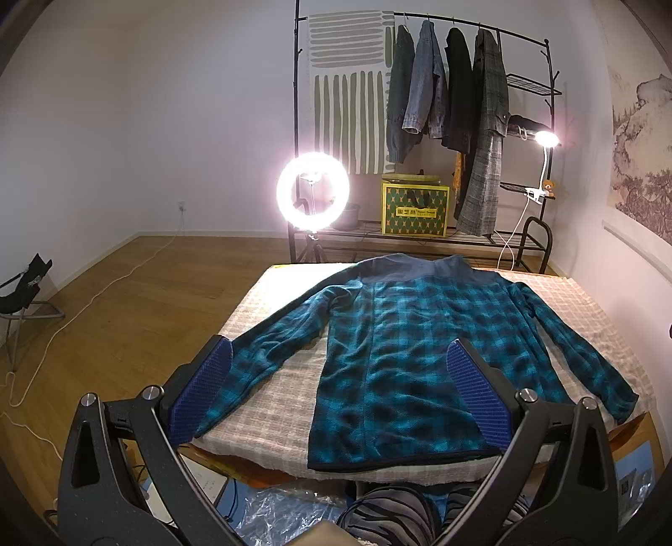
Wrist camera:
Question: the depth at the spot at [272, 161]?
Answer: 155.9 centimetres

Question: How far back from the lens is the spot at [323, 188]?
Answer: 88.4 centimetres

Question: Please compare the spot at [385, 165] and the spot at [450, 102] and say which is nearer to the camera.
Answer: the spot at [450, 102]

